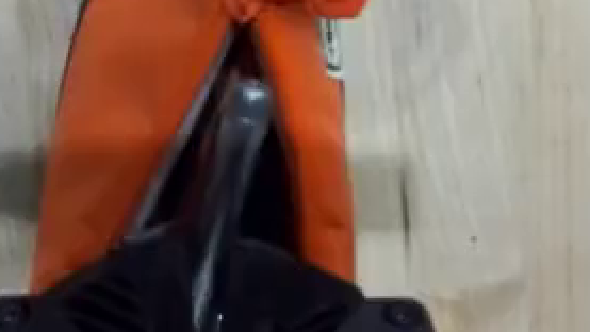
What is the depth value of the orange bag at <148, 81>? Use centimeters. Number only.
21

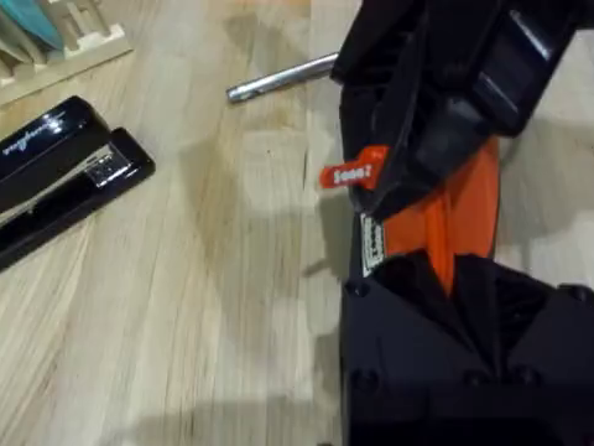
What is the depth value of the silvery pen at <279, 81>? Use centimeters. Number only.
34

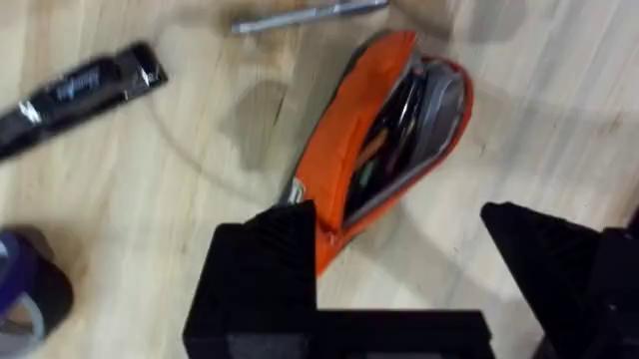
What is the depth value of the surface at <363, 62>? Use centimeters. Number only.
30

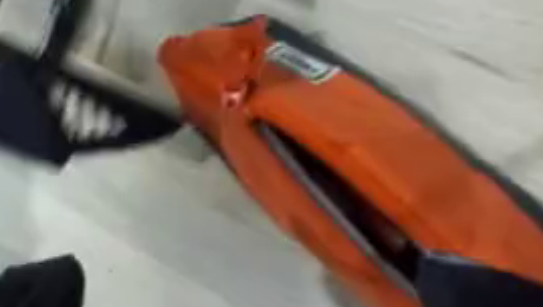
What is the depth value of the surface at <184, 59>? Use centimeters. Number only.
36

